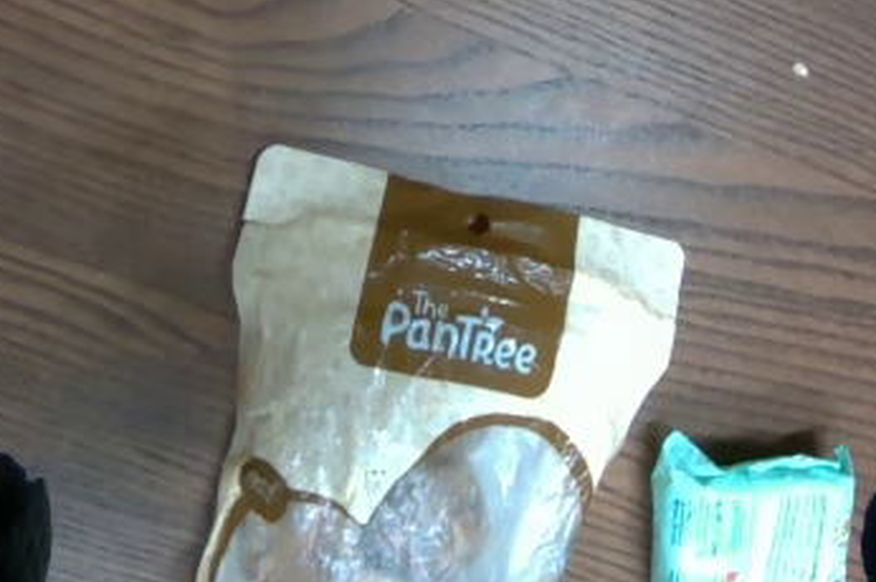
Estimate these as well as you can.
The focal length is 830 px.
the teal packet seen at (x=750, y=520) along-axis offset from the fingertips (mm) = 141
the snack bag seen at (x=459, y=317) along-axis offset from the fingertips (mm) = 156
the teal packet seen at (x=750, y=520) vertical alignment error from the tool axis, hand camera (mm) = 152 down
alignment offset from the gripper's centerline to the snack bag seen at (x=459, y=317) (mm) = 9 right, then 77 down
